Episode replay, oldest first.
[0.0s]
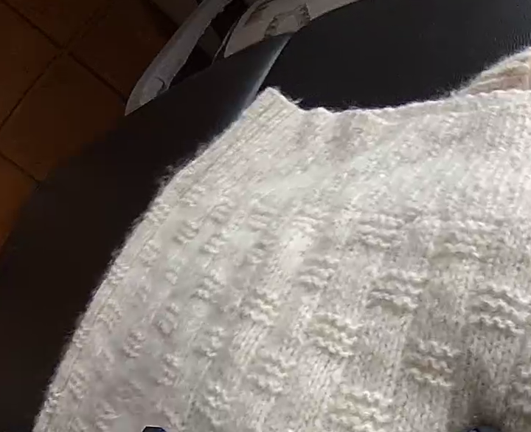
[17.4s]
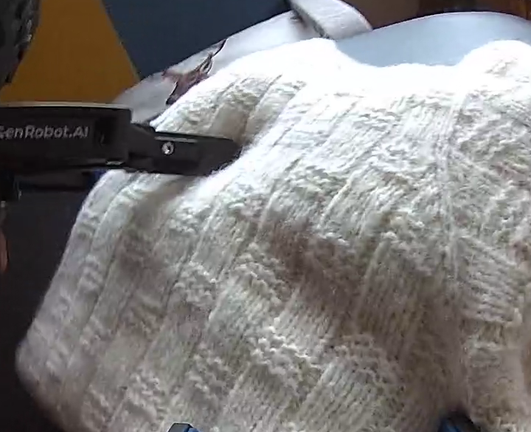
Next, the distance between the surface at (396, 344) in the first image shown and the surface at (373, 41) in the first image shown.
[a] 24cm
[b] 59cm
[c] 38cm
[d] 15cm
a
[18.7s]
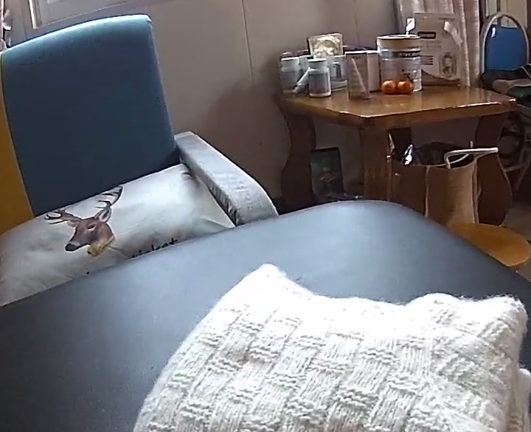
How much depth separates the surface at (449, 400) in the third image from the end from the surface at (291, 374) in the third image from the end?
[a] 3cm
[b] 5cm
a
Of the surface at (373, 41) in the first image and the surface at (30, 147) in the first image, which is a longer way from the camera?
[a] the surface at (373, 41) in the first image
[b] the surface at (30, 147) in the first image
b
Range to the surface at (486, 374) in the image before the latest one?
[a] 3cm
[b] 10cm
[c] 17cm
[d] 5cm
b
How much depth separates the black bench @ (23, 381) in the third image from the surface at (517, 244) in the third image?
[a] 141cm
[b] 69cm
b
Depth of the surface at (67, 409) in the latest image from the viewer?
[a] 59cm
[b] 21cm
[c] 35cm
c
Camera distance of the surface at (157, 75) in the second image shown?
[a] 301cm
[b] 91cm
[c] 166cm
b
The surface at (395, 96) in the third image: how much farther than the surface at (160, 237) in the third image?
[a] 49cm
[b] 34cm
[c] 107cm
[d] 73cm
b
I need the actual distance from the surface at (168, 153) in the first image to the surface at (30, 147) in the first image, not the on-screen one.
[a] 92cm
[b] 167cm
a
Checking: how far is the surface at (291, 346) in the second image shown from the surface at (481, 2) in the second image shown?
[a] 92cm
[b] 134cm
b
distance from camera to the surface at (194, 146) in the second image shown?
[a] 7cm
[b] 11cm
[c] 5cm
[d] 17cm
d
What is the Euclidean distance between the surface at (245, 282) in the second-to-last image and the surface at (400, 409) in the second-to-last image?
6cm
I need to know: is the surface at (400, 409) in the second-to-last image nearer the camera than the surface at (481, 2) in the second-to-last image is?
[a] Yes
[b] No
a
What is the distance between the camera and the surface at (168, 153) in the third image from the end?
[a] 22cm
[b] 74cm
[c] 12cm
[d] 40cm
d
